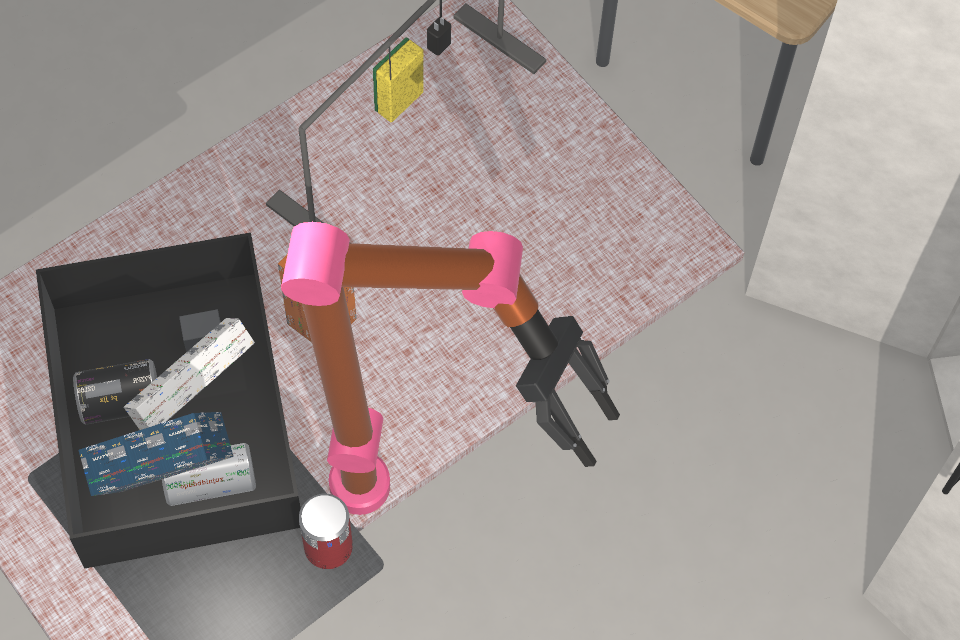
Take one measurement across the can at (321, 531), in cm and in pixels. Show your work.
Real size ≈ 6.4 cm
Edge pixels: (301, 534), (350, 528)
Apparent size = √((350 − 301)² + (534 − 528)²) = 49 px
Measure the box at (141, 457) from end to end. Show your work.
Real size ≈ 19.0 cm
Edge pixels: (85, 475), (225, 431)
Apparent size = √((225 − 85)² + (475 − 431)²) = 147 px
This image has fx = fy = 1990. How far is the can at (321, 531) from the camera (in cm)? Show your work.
Depth = focal length × real size ÷ apparent size = 1990 × 6.4 ÷ 49 = 259.9 cm
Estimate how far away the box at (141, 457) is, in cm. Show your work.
Depth = focal length × real size ÷ apparent size = 1990 × 19.0 ÷ 147 = 257.2 cm
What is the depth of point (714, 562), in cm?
360.7
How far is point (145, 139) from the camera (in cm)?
397.0
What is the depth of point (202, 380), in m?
2.723
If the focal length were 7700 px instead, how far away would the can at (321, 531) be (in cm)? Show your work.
Depth = focal length × real size ÷ apparent size = 7700 × 6.4 ÷ 49 = 1005.7 cm
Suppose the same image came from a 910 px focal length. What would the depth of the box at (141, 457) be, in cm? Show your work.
Depth = focal length × real size ÷ apparent size = 910 × 19.0 ÷ 147 = 117.6 cm
